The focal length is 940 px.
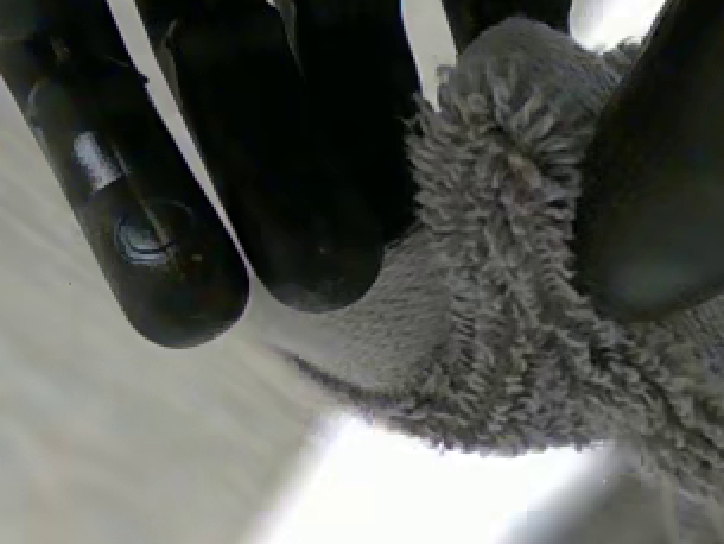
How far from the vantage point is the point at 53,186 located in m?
0.636

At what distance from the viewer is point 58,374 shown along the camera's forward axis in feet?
2.035

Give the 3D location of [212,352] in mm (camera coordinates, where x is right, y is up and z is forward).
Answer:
(-102, -57, 658)

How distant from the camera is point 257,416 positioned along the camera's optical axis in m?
0.663

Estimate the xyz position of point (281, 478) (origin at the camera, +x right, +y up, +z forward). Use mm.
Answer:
(-56, -148, 663)

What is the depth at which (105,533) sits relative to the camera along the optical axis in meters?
0.616

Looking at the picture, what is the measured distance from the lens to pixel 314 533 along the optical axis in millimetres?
584

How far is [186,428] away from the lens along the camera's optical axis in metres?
0.644

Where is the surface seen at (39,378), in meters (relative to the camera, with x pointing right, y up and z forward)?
(-0.205, -0.070, 0.616)

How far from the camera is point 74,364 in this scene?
2.049 ft

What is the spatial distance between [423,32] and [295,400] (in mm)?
310

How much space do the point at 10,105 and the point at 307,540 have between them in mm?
339

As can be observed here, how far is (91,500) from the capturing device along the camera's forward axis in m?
0.616

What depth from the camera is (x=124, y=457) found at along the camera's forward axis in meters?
0.627
